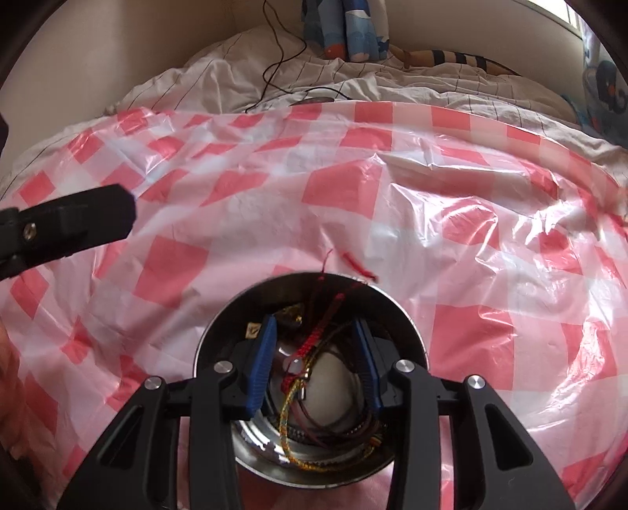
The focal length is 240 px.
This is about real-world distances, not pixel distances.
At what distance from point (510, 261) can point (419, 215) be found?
8.5cm

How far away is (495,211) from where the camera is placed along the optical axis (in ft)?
0.568

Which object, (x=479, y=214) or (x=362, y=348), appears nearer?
(x=362, y=348)

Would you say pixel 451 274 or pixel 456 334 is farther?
pixel 451 274

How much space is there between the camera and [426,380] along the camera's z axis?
0.219ft

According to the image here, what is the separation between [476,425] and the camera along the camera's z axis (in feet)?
0.147

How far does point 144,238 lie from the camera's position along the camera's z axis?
0.584ft

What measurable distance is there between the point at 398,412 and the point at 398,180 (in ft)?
0.601

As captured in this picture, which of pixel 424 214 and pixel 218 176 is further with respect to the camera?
pixel 218 176

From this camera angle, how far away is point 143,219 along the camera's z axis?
217mm

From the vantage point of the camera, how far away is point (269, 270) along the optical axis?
6.37 inches

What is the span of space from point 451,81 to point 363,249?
0.564 m

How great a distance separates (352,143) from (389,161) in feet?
0.219

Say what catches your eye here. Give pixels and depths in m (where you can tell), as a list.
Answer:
- steel bowl (220,314): 0.104 m
- red braided cord (314,341)

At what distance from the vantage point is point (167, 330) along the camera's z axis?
0.143 metres

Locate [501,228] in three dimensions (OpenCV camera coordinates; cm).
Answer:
(16.2, -3.1, 16.2)

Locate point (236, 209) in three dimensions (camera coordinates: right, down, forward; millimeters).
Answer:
(-62, -43, 180)

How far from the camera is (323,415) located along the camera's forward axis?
104 millimetres
